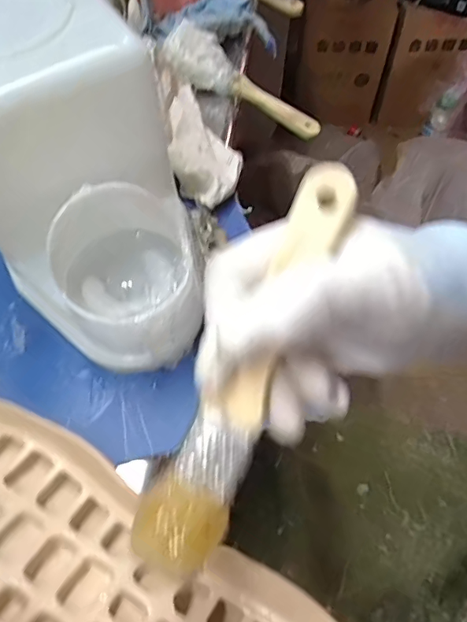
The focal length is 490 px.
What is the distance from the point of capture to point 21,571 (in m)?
0.23

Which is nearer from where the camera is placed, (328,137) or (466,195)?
(466,195)

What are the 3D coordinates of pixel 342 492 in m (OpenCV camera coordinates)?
(0.095, 0.159, 0.438)

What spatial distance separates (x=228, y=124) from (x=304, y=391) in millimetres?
396

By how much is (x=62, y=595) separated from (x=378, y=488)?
11.72 inches

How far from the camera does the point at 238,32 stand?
1.942 feet

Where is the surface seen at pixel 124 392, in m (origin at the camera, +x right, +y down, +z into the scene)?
(-0.076, 0.057, 0.337)

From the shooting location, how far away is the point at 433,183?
1.15 metres

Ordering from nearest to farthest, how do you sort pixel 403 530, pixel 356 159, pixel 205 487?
pixel 205 487 < pixel 403 530 < pixel 356 159

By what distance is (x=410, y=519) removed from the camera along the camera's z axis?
0.42 metres

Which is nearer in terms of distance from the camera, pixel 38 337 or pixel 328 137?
pixel 38 337

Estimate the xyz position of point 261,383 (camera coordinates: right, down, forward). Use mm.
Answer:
(11, 28, 188)

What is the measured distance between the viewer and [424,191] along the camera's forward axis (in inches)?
45.65

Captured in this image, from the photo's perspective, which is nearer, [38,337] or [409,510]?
[38,337]

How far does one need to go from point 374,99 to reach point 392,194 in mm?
516

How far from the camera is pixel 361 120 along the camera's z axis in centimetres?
159.8

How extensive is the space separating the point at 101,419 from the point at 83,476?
5.3 cm

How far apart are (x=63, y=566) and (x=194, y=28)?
51.4 cm

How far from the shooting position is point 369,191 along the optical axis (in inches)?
53.35

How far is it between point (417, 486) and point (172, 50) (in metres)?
0.49

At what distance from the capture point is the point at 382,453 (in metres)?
0.47

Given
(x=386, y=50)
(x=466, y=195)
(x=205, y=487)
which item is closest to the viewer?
(x=205, y=487)

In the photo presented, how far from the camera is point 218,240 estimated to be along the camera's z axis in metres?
0.40
